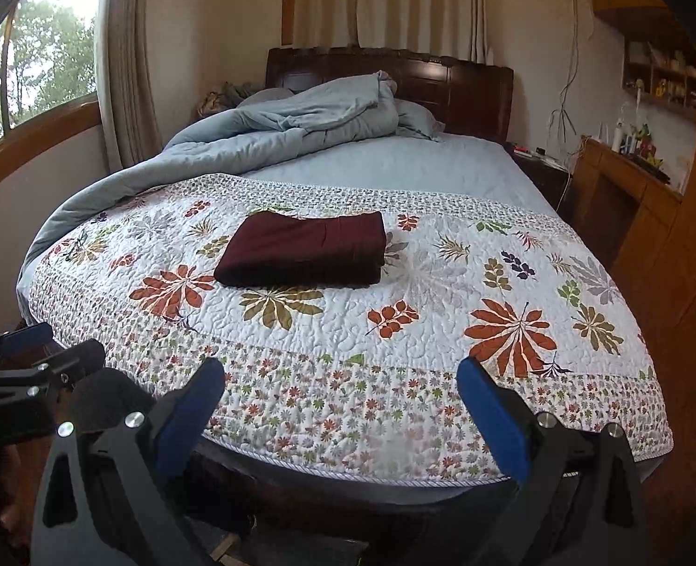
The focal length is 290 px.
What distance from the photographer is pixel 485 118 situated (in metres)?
1.549

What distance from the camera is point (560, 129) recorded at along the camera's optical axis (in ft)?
4.927

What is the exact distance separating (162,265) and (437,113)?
183.3 cm

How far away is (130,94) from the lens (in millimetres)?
1050

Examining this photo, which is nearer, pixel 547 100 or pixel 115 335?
pixel 115 335

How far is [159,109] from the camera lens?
1.343 m

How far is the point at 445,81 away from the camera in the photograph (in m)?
1.467

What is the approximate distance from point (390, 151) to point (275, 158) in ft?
1.609

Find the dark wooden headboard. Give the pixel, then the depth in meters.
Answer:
[433,83], 1.495 meters

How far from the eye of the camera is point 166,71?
1.243 metres

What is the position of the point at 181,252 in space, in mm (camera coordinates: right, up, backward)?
(-355, 66, -538)

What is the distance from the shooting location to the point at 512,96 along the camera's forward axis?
141.0 centimetres

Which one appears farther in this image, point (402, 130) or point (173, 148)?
point (402, 130)

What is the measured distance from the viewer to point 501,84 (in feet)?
4.539

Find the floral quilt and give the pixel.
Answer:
(340,349)

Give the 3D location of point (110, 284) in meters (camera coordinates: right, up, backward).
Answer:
(-0.490, -0.001, -0.442)

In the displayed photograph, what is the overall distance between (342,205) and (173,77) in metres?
1.816

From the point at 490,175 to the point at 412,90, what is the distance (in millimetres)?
981

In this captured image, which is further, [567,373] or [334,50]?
[334,50]
